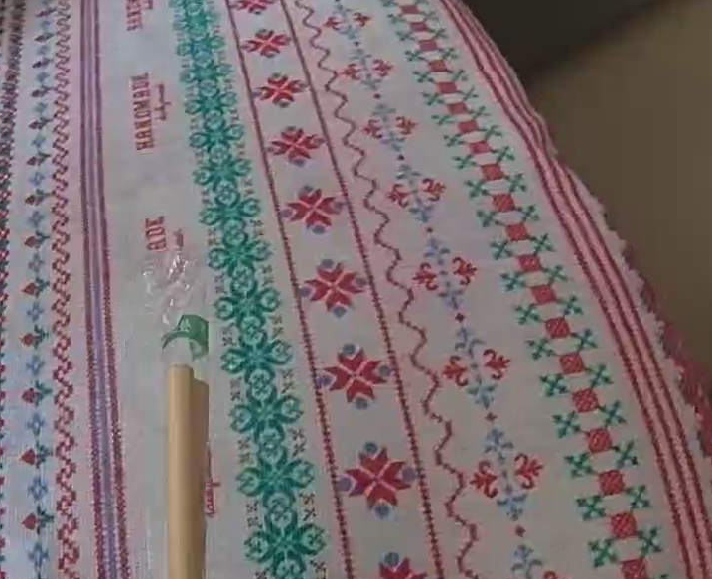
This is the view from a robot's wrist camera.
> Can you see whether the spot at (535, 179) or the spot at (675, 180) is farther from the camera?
spot at (675, 180)
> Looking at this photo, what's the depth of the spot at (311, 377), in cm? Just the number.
19.1
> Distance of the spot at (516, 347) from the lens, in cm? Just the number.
19.4
